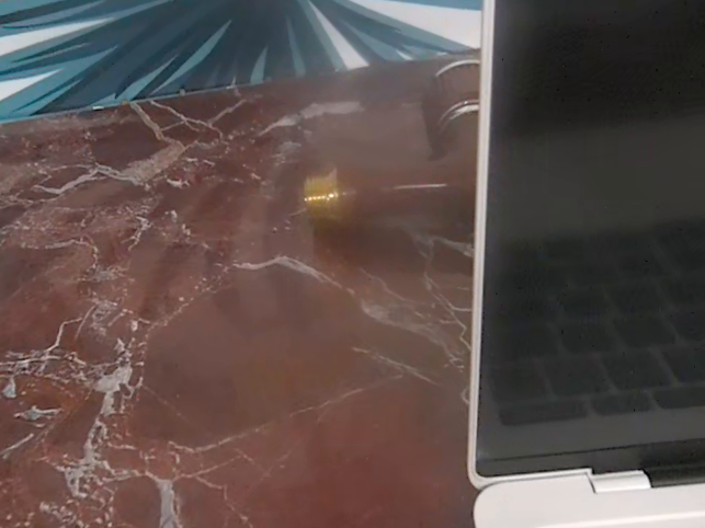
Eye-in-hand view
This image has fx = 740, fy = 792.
Prompt: Identify the one closer to the camera: pixel [543, 305] or pixel [379, 517]. Reply in plain English.
Response: Of the two, pixel [543, 305] and pixel [379, 517], the one nearest the camera is pixel [543, 305].

Prompt: Depth of pixel [90, 204] from the viewer? Reply in plain English.
Response: The depth at pixel [90, 204] is 34.5 cm.

Prompt: Please identify which of pixel [641, 48] and pixel [120, 65] is nearest the camera. Reply in plain English.
Response: The nearer to the camera, of pixel [641, 48] and pixel [120, 65], is pixel [641, 48].

Prompt: distance from camera to pixel [694, 225]? Reply in plain English.
Response: Seen from the camera, pixel [694, 225] lies at a depth of 16.8 cm.

